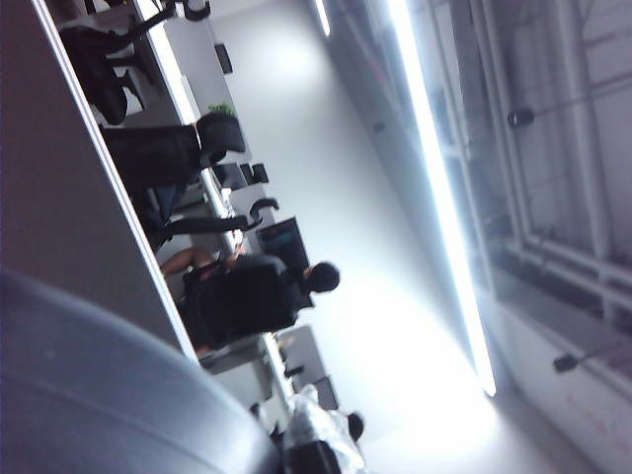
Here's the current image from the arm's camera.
Find how much deeper point (345, 358) is than point (98, 136) in this image. Give it in m. -> 4.33 m
I'd like the distance from the camera to point (395, 356). Give it in m. -> 4.66 m
Is point (578, 439) farther from the camera than point (6, 56), or is it the other way around? -> Point (578, 439)
Could you figure out which of point (471, 39) and point (160, 88) is farther away? -> Point (471, 39)
Next, the distance between point (395, 356) and point (160, 88). Give it in m. -> 3.35 m
